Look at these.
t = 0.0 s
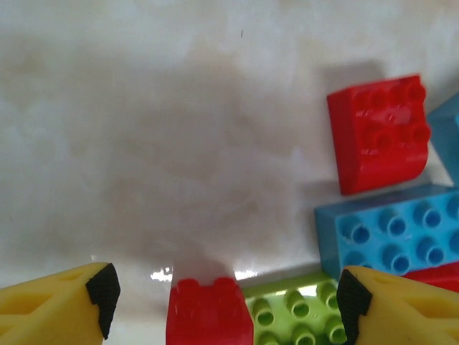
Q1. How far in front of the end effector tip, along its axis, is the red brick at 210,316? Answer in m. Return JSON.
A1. {"answer_m": 0.005}

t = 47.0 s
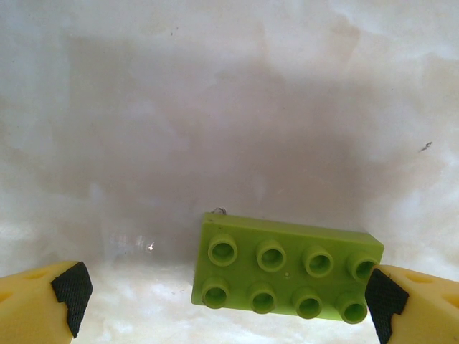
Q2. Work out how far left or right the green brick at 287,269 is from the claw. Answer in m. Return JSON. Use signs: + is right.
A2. {"right_m": 0.021}

